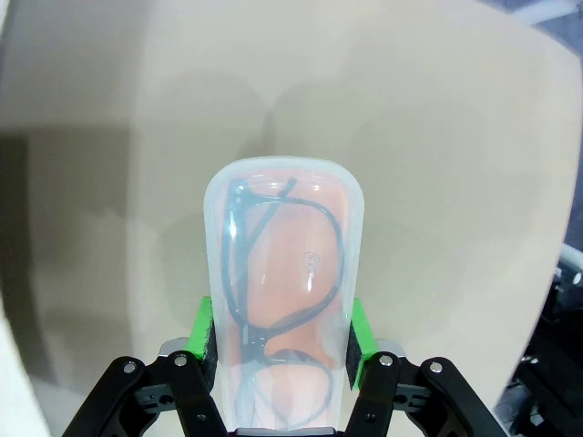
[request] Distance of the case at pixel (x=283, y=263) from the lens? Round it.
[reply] 12 cm.
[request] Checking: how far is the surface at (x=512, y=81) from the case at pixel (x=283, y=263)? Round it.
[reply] 20 cm.
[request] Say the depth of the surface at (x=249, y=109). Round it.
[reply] 17 cm.
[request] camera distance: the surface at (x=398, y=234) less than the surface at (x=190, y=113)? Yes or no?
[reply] No.
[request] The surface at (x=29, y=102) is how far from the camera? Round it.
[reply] 16 cm.
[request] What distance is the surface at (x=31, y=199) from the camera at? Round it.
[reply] 18 cm.
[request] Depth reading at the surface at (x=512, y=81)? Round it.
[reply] 17 cm.
